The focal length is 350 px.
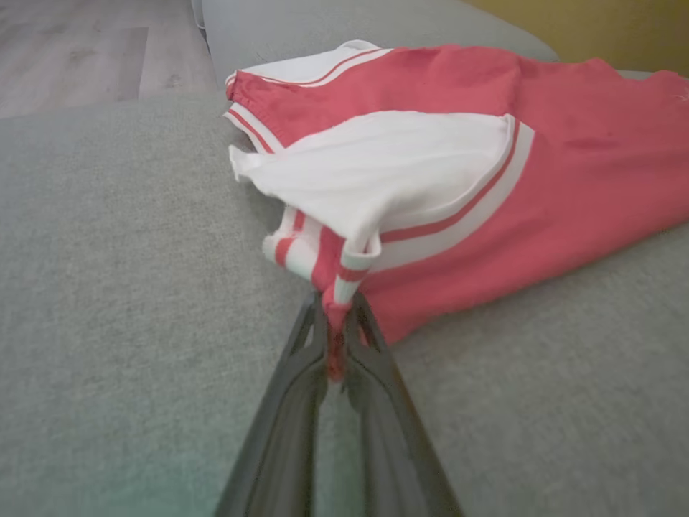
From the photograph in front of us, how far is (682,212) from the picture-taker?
0.18 m

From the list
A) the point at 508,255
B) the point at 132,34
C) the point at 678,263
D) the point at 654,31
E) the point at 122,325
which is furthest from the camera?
the point at 132,34

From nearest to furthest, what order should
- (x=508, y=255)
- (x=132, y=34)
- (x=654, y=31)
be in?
(x=508, y=255), (x=654, y=31), (x=132, y=34)

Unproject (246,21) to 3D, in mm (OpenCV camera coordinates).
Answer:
(-166, -402, 596)

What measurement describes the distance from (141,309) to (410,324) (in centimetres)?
9.5

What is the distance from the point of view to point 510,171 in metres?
0.16

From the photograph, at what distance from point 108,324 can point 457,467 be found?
0.12 metres

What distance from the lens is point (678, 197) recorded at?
0.18 metres

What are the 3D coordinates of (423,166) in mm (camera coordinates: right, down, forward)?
(31, -36, 140)

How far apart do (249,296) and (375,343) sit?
0.06m

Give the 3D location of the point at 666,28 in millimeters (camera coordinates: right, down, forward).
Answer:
(520, -372, 560)

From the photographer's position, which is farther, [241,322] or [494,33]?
[494,33]

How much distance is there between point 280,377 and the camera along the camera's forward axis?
73 millimetres

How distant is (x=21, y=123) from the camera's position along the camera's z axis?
0.23 meters

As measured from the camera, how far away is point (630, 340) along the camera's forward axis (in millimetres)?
131

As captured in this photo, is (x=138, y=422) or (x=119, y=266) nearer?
(x=138, y=422)

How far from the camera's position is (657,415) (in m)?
0.11

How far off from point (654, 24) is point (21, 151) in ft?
2.74

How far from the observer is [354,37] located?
0.51 metres

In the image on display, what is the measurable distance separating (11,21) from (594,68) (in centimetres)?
272.8

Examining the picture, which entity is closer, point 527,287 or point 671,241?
point 527,287

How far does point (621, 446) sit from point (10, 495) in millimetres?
176

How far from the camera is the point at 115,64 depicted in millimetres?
1364
